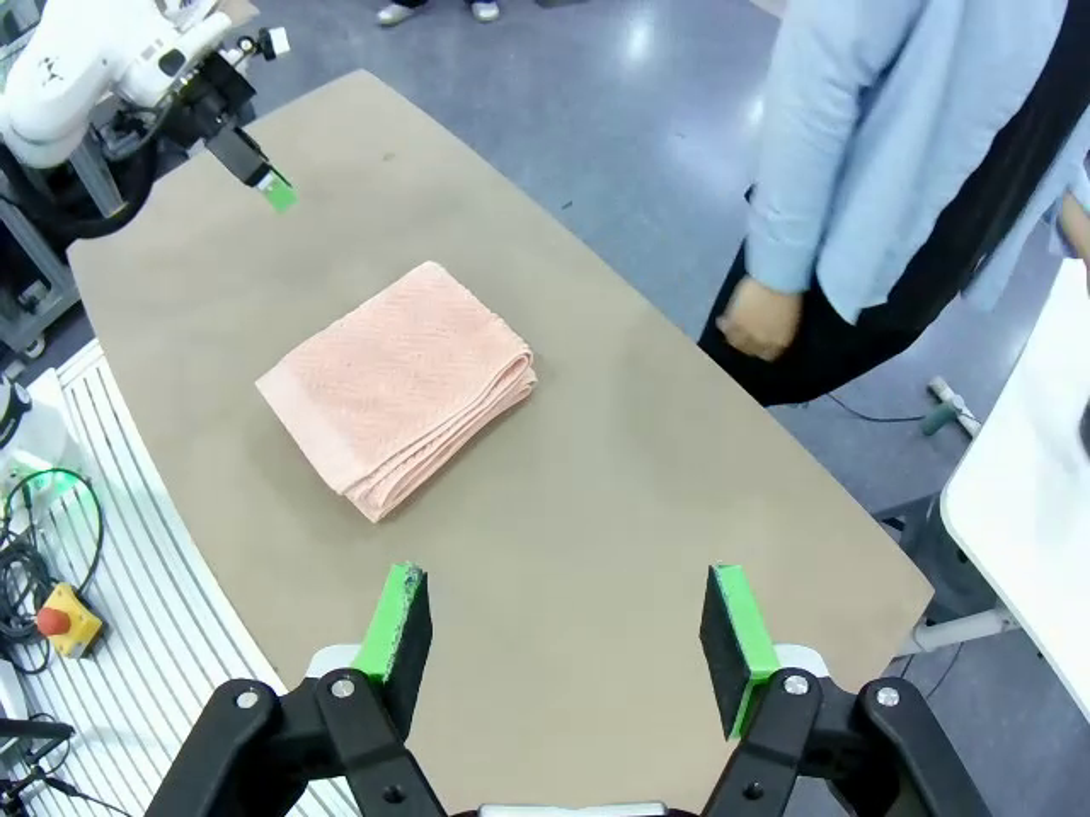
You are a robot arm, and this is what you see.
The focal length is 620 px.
Does the towel fit in 10 centimetres of space side to side? Format: JSON

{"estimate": false}

How far is the red button from where the picture was taken? I need it in cm. No need to be exact. Format: JSON

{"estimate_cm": 59}

